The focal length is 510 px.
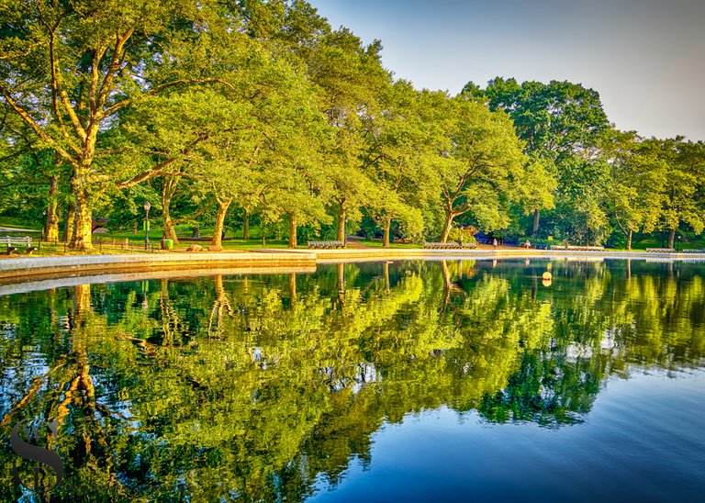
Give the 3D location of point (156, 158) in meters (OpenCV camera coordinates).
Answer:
(-18.15, -8.63, 47.31)

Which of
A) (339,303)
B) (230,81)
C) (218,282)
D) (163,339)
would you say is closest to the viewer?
(163,339)

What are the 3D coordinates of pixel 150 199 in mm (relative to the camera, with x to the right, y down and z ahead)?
(-16962, -4346, 42812)

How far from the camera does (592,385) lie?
33.6 ft

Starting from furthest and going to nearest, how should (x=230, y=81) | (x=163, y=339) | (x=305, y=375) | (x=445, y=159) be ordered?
(x=445, y=159) → (x=230, y=81) → (x=163, y=339) → (x=305, y=375)

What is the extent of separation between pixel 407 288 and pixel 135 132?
21218 millimetres

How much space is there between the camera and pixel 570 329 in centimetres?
1592

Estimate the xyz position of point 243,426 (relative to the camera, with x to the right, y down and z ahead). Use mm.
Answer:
(-1597, 2567, 7500)

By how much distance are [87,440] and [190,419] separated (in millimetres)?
1395

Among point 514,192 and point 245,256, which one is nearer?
point 245,256

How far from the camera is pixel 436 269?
3791cm

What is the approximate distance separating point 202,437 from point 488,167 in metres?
57.9

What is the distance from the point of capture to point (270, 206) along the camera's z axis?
3981cm

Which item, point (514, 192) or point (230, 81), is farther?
point (514, 192)

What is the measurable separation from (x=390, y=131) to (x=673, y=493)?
4734 cm

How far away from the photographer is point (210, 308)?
17.5 meters

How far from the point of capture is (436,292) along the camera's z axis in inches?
950

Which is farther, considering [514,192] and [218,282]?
[514,192]

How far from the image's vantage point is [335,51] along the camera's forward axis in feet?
145

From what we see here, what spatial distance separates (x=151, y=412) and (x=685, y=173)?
90.6m

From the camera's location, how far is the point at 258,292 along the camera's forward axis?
72.2 feet

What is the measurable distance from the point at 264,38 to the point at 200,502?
128ft

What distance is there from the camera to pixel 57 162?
127ft
